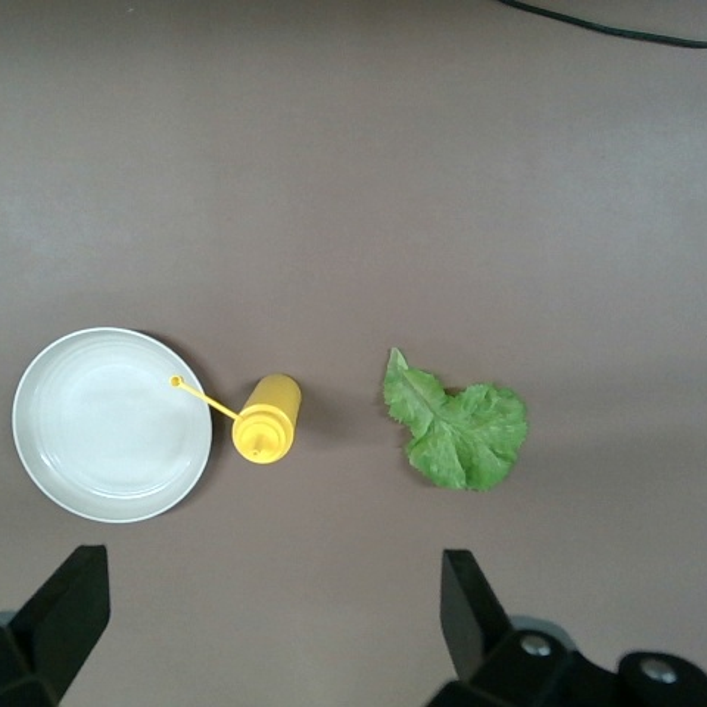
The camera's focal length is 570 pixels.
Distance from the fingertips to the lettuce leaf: 17.0 in.
